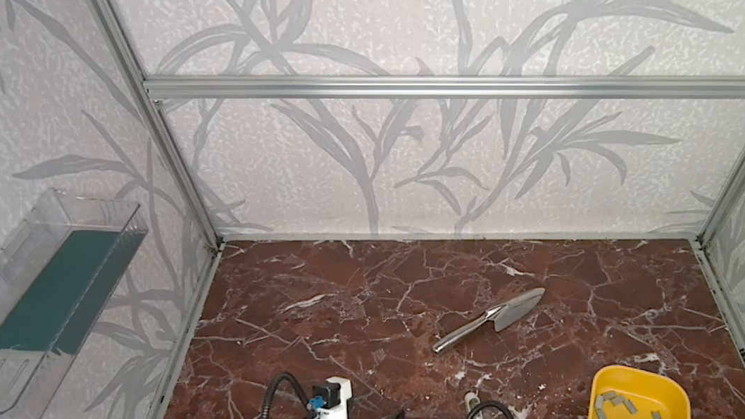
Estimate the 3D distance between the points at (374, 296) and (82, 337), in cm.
56.5
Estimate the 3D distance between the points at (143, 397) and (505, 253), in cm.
81.2
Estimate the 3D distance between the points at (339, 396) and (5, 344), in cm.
42.0
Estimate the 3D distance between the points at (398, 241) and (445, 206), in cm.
13.8
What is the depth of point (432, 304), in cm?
112.0
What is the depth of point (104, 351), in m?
0.89
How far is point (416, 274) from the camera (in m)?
1.17
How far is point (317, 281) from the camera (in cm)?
115.5
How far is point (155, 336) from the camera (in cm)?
104.8
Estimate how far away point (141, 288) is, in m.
1.00
